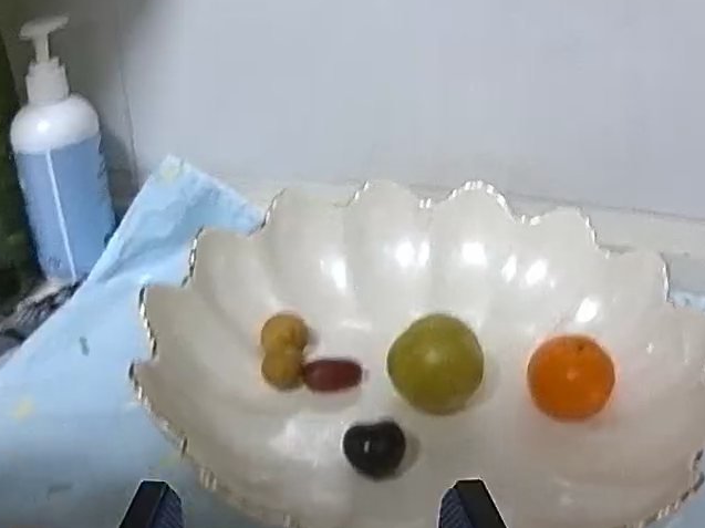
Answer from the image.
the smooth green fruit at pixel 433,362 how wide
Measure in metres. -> I'd put it at 0.047 m.
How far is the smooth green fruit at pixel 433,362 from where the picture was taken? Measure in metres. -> Its depth is about 0.326 m.
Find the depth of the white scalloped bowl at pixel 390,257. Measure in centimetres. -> The camera is 42.5 cm from the white scalloped bowl at pixel 390,257.
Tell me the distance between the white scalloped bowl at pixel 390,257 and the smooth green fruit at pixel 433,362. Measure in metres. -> Approximately 0.116 m.
